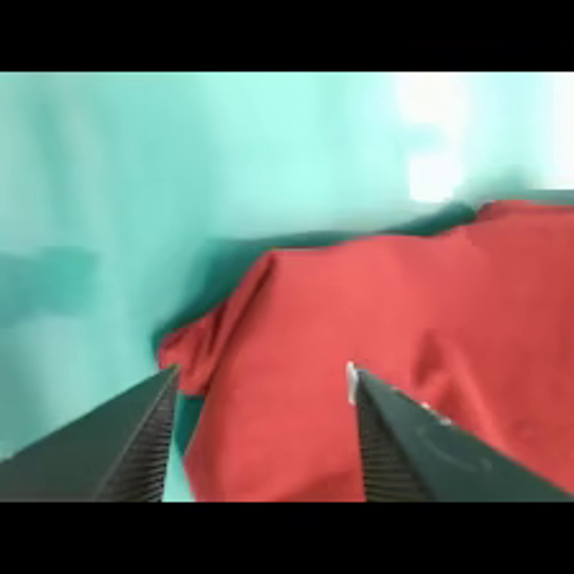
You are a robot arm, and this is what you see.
Q1. If I'm looking through this camera, how far away is point (180,344)?
A1. roughly 0.299 m

Q2. Need to know if point (452,211) is further from the camera than point (216,298). True or false?
A2. true

